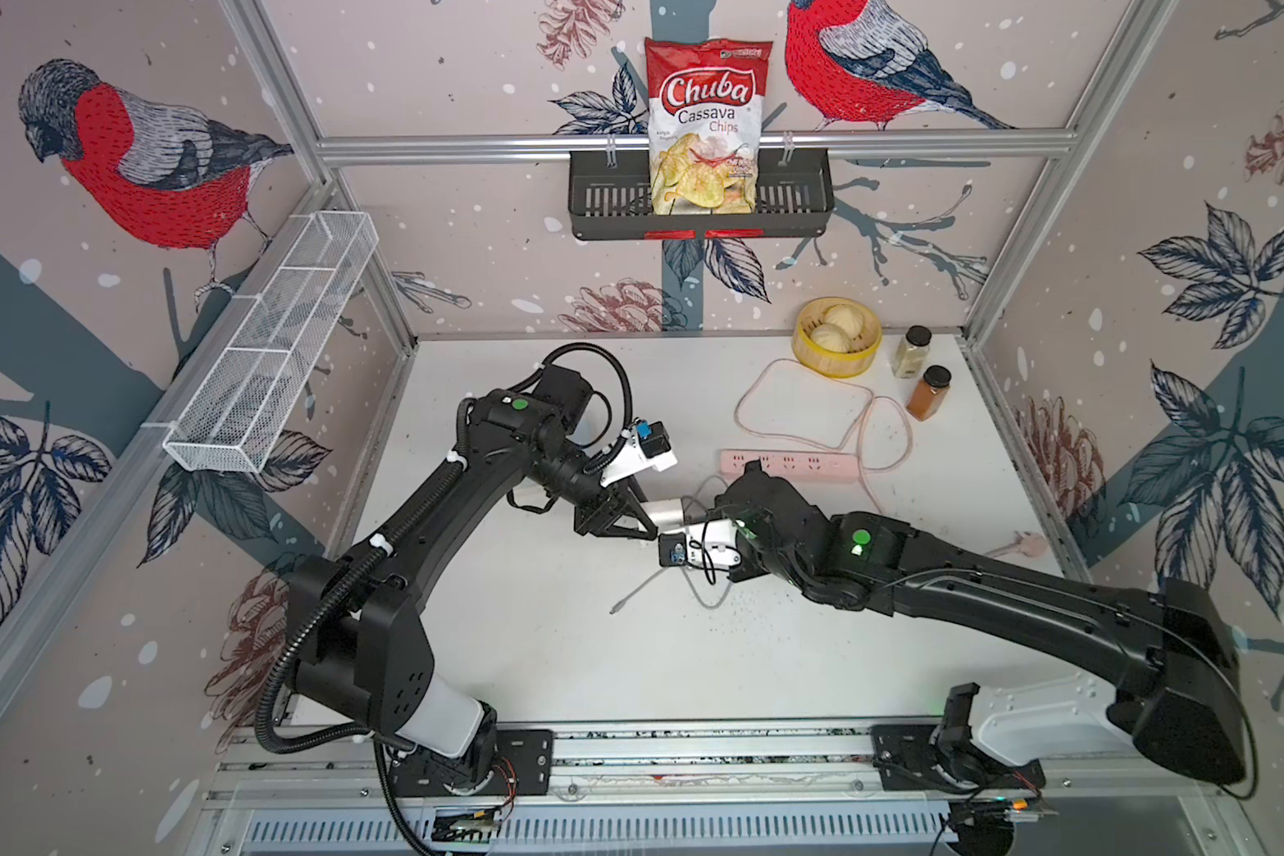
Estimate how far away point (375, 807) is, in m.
0.716
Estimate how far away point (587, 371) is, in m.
0.733
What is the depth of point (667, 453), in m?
0.680
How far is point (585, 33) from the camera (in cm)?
85.5
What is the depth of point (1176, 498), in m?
0.799
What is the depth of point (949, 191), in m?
1.058
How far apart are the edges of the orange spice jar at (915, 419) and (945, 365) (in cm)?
10.9
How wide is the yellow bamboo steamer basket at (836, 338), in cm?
17.9
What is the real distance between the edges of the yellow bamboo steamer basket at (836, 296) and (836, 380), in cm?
18.0
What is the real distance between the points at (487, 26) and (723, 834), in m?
1.086
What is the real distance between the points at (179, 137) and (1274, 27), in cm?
126.5
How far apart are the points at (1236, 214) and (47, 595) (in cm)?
128.7
